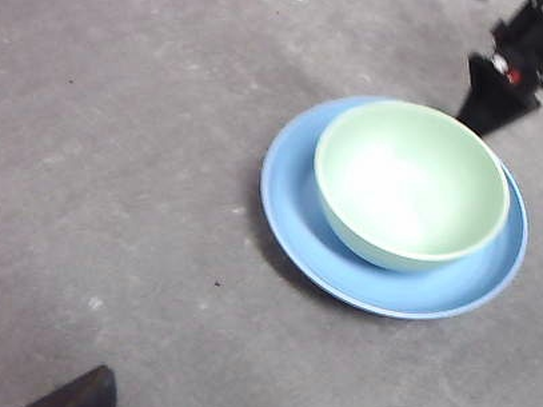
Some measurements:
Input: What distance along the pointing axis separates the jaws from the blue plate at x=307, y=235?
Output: 32.3 cm
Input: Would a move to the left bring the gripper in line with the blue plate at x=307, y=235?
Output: Yes
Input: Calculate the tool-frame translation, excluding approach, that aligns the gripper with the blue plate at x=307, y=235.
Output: Left: 2.7 cm, then down: 9.0 cm
